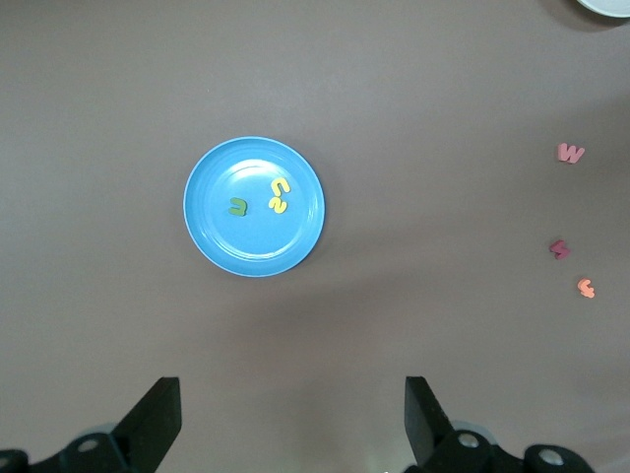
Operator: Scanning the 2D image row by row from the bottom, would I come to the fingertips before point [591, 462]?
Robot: no
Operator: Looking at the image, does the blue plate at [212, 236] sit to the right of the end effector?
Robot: no
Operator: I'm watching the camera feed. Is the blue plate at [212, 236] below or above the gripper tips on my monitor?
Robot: above
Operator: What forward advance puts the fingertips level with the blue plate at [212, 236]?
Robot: 15in
